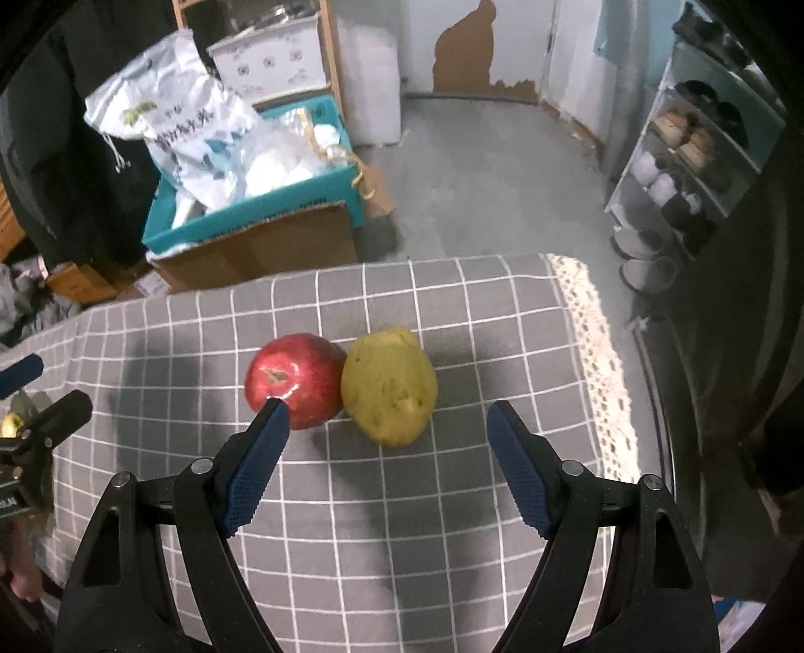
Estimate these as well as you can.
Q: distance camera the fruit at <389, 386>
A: 17.7 centimetres
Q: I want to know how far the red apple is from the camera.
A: 18.8 centimetres
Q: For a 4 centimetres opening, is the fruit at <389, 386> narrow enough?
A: no
